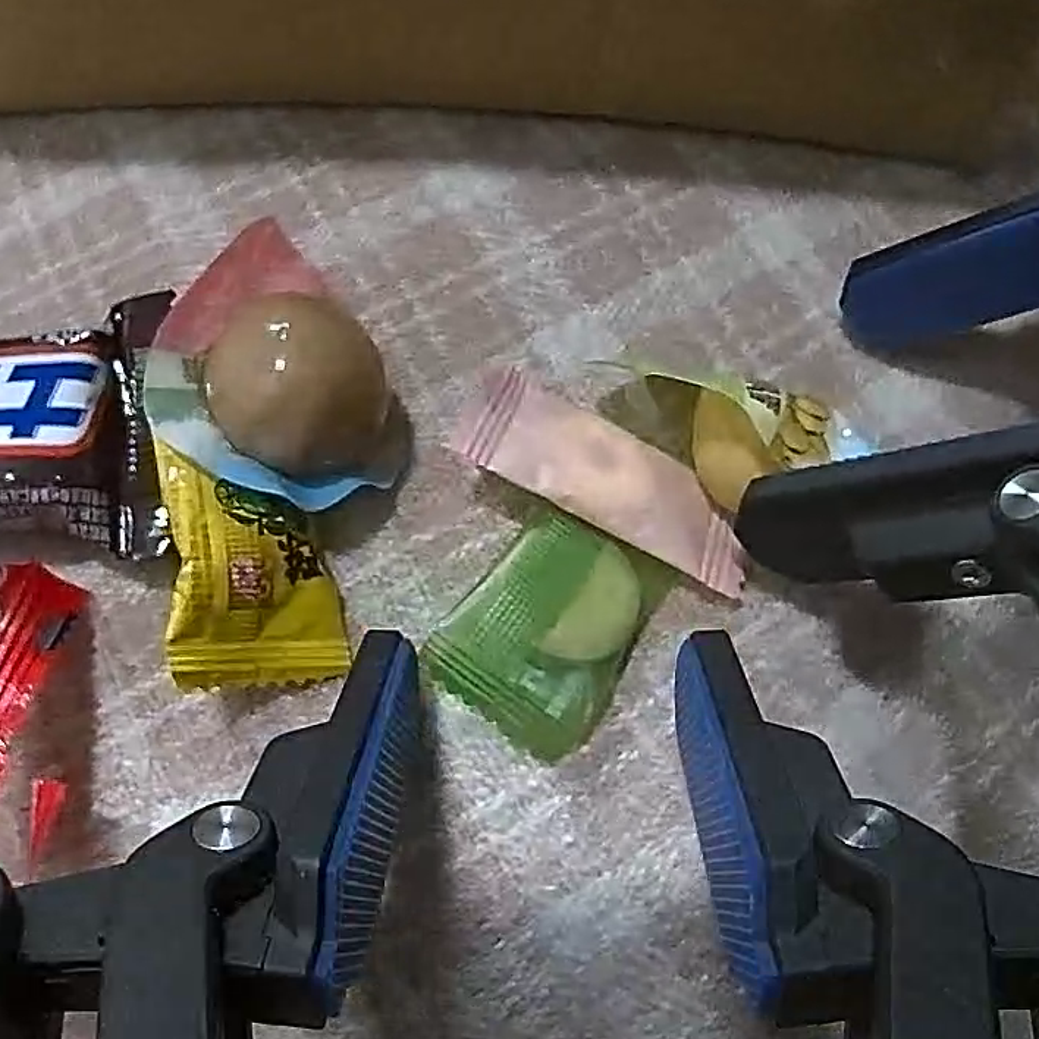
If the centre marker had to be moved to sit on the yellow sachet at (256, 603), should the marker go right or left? left
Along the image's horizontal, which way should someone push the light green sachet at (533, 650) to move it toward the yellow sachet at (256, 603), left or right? left
